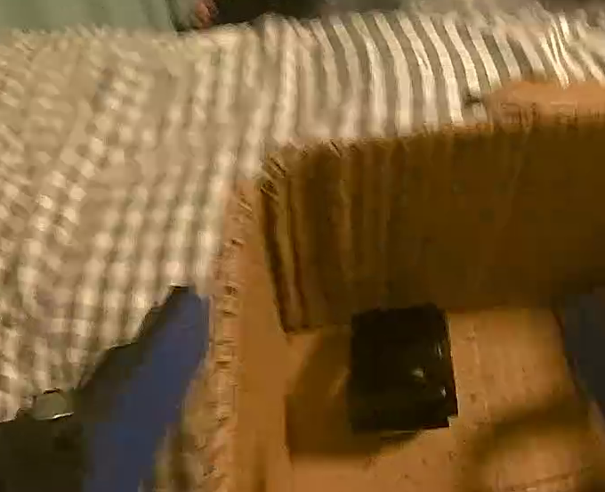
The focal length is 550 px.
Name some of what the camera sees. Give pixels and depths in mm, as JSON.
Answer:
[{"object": "open cardboard box", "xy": [525, 199], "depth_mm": 216}]

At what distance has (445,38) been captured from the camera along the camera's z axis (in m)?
0.423

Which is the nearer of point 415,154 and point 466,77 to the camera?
point 415,154

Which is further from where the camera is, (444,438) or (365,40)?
(365,40)

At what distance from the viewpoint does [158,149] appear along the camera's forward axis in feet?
1.286

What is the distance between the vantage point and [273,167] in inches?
7.47

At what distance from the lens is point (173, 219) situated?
0.353 m

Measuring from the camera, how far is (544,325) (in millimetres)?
290

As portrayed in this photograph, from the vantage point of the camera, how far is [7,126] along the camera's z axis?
0.406m

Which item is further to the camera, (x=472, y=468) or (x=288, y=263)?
(x=472, y=468)

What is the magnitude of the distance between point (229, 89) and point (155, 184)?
10.5cm

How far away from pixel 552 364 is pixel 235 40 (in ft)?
1.219

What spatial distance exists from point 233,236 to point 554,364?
0.674ft

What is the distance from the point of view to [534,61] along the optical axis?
0.387m

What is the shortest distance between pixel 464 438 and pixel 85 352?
21.5 cm

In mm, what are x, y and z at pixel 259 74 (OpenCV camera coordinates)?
(-37, -137, 428)

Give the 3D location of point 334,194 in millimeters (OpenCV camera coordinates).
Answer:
(12, -19, 204)

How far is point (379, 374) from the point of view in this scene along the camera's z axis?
9.98 inches
